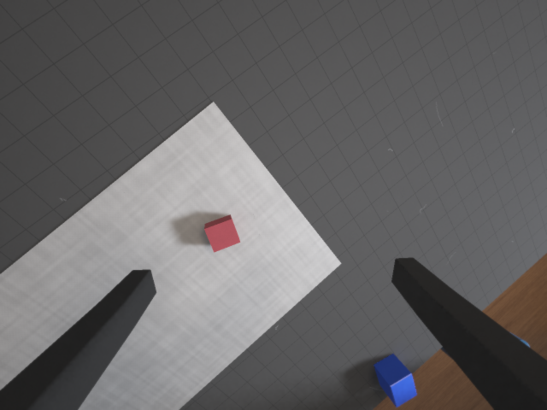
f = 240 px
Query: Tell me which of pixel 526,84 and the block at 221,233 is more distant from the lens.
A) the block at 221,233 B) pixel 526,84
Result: B) pixel 526,84
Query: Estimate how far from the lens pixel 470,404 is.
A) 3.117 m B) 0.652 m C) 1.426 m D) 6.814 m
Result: C) 1.426 m
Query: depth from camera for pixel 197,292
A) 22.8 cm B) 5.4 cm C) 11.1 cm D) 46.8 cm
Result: A) 22.8 cm
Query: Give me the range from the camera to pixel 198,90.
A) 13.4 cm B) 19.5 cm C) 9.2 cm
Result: B) 19.5 cm
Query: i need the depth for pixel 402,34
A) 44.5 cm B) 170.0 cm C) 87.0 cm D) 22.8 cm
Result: D) 22.8 cm
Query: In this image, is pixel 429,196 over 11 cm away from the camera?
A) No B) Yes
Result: B) Yes
